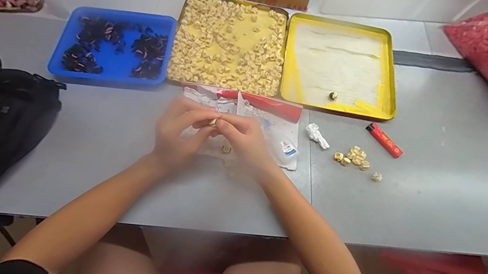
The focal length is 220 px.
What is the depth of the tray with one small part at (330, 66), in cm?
50.7
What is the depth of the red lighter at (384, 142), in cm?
44.2
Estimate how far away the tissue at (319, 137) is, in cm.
43.2
